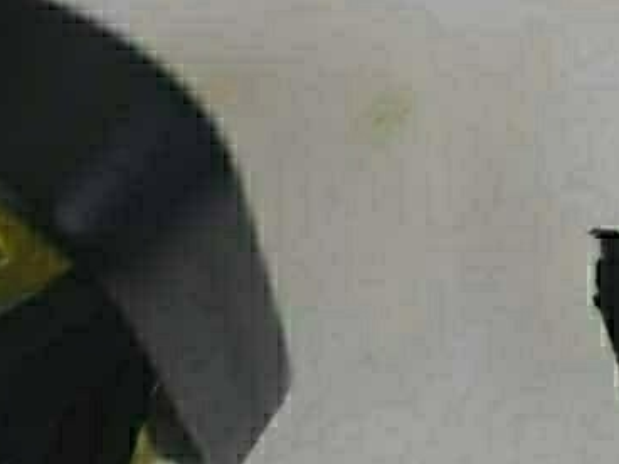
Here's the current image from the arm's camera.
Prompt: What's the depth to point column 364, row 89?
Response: 24.8 centimeters

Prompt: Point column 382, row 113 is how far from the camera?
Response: 24.5 centimeters

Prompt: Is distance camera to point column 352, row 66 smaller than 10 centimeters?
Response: no

